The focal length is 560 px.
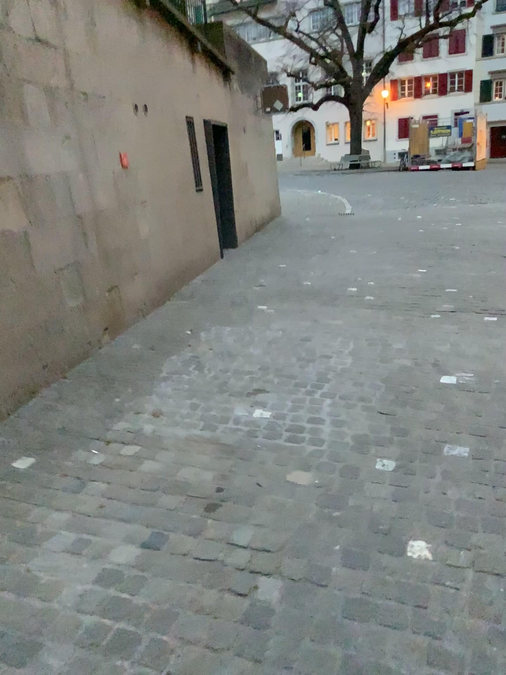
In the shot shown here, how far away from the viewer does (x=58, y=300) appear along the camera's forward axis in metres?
3.67

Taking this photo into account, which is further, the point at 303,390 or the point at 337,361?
the point at 337,361

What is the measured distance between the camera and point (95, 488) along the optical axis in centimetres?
237

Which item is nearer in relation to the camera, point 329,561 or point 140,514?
point 329,561

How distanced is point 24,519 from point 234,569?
884mm

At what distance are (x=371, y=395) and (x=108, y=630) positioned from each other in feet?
6.49

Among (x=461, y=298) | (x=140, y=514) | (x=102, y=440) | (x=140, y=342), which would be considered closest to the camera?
(x=140, y=514)

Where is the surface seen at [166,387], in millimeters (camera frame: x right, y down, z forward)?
(-524, 351, 3400)

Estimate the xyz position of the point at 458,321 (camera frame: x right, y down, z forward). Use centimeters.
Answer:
(164, -7, 441)

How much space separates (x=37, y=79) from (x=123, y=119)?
1421 mm

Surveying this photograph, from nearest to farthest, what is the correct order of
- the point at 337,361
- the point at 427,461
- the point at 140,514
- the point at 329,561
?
the point at 329,561 → the point at 140,514 → the point at 427,461 → the point at 337,361

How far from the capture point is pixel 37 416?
10.0ft

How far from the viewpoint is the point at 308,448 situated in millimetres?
2643

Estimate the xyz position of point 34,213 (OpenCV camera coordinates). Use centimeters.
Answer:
(-134, -72, 343)

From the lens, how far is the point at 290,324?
14.9 feet

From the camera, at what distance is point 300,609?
5.60 ft

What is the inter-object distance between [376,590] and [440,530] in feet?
1.36

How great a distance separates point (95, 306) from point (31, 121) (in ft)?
4.39

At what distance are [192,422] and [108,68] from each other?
328 centimetres

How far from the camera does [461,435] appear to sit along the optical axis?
272cm

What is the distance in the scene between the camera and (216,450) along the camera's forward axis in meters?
2.65

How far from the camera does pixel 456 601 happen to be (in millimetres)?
1717

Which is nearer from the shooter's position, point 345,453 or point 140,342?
point 345,453
